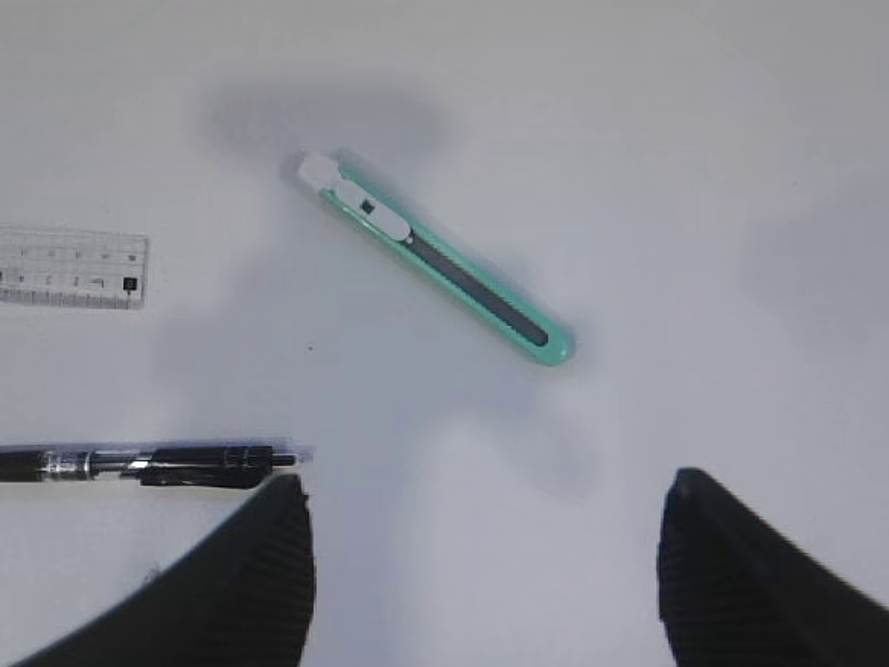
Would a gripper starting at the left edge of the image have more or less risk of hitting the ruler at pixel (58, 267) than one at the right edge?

more

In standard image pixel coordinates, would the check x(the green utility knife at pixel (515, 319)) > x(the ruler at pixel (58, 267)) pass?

yes

